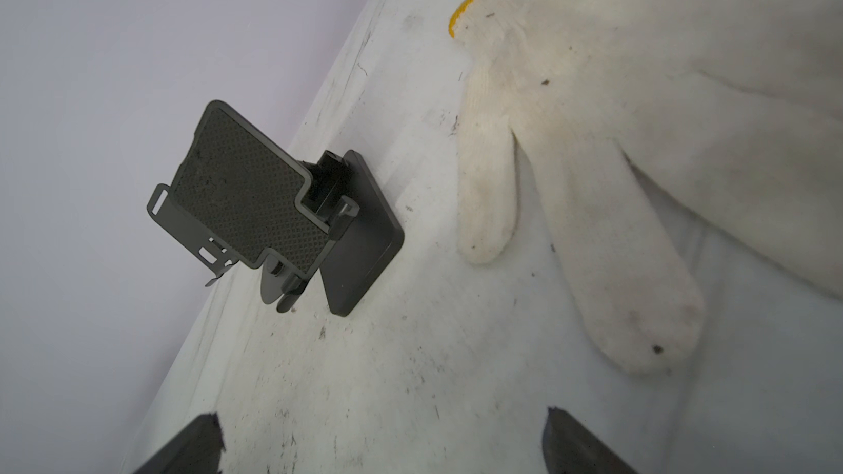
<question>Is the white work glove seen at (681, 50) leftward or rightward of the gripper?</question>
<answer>right</answer>
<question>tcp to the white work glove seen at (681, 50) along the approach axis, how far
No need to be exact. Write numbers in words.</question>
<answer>seven centimetres</answer>
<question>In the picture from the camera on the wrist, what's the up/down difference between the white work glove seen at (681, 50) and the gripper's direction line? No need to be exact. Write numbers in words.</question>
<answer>nine centimetres up</answer>
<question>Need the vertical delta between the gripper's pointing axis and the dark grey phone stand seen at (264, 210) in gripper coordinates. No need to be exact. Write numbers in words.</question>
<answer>one centimetre up</answer>
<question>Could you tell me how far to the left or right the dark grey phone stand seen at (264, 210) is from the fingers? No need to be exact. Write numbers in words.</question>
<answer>six centimetres left</answer>
